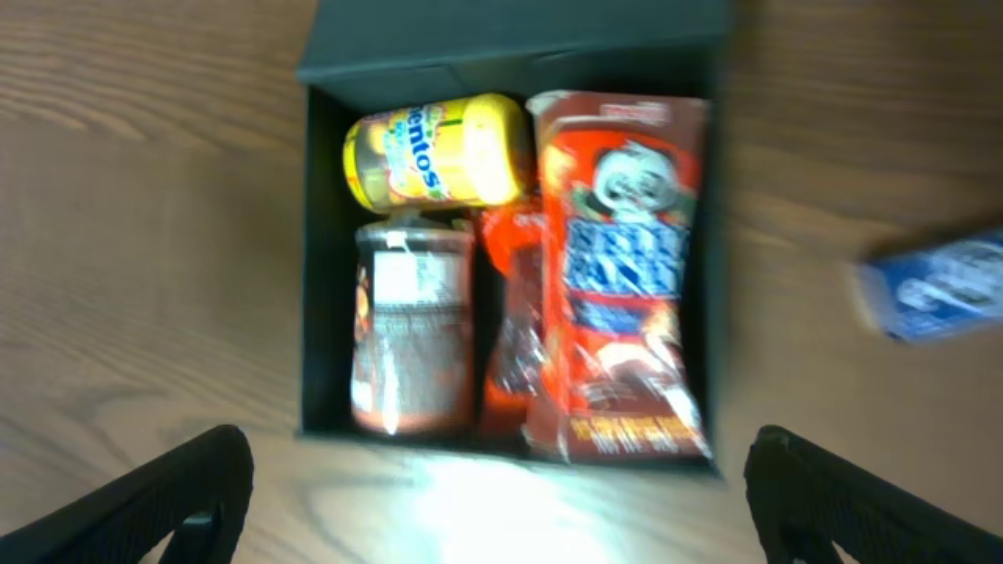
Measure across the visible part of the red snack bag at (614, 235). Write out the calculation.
Actual size: about 14.6 cm
Endpoints: (612, 95), (619, 458)
Size in the image = sqrt((619 - 612)^2 + (458 - 95)^2) = 363 px
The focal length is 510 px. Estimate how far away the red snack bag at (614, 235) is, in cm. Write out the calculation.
Depth = focal length * actual size / size in the image = 510 * 14.6 / 363 = 20.5 cm
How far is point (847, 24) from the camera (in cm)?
26.2
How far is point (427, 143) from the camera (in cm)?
25.4
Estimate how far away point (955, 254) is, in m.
0.228
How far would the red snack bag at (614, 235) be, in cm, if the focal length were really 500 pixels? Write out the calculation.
Depth = focal length * actual size / size in the image = 500 * 14.6 / 363 = 20.1 cm
